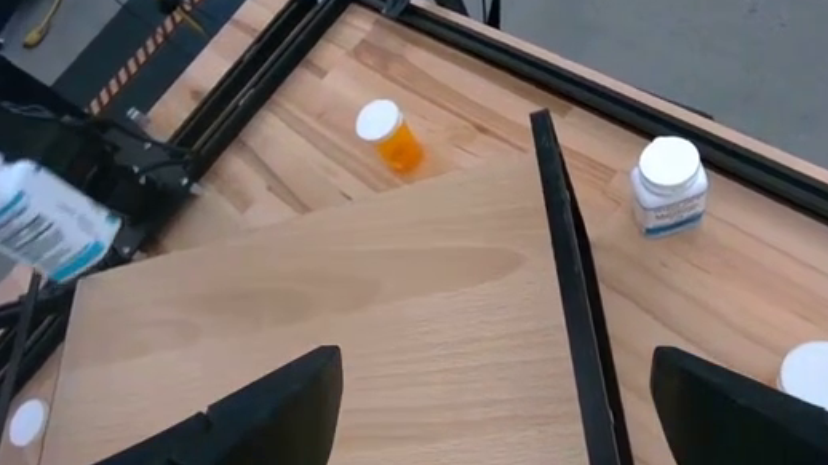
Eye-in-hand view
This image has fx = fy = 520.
Input: To center the gripper on the orange-bodied bottle at pixel [381, 127], go left or right?
Output: left
Input: To center the gripper on the white bottle at pixel [668, 176], go left or right?
Output: right
Input: Teleop check — nudging the hand 200 millimeters forward, would it still be short of the orange-bodied bottle at pixel [381, 127]? Write 1 for yes and 0 for no.
Output: 1
Input: Give the along-axis distance from the fingertip plane to the white bottle at pixel [668, 176].
Output: 259 millimeters
Input: State the up/down offset of the orange-bodied bottle at pixel [381, 127] from the gripper's pointing line in the end effector's frame.
Output: up: 16 millimeters
